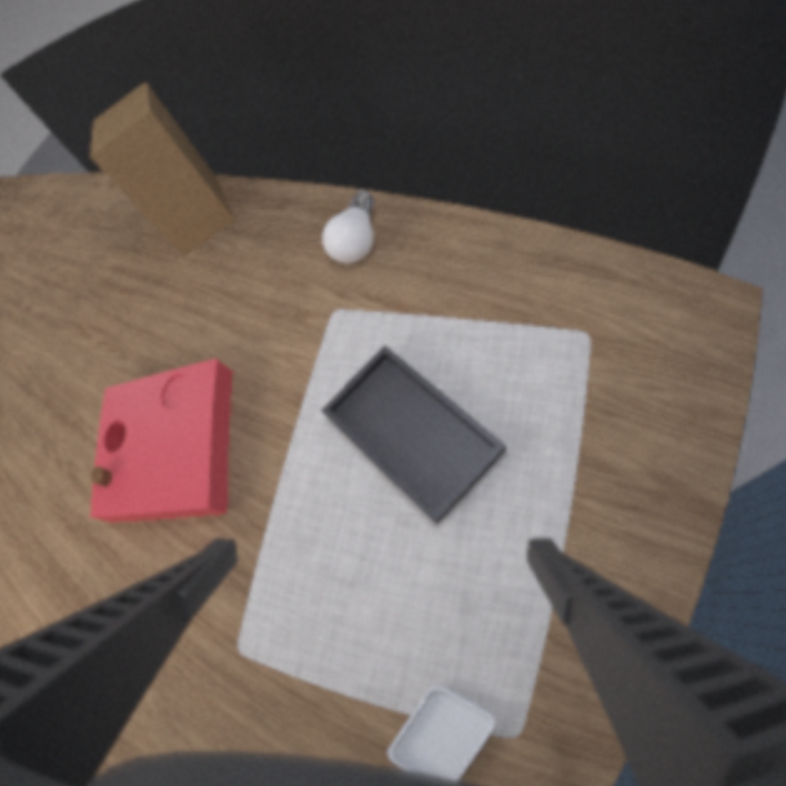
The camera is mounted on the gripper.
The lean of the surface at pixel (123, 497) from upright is 90 deg.
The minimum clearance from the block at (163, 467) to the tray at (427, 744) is 24 cm.
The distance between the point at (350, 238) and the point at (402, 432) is 20 cm.
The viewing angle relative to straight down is 27 deg.
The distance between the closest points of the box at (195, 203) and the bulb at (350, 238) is 18 cm.
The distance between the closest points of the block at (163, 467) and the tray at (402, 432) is 11 cm.
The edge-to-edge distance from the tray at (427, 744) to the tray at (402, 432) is 13 cm.
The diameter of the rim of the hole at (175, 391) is 4 cm.
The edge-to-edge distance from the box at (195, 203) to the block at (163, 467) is 20 cm.
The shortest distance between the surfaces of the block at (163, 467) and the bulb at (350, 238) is 16 cm.
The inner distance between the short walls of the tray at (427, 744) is 7 cm.
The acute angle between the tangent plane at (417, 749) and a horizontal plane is 1 deg.
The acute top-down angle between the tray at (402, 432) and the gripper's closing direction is 46 deg.
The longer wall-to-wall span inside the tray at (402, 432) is 13 cm.
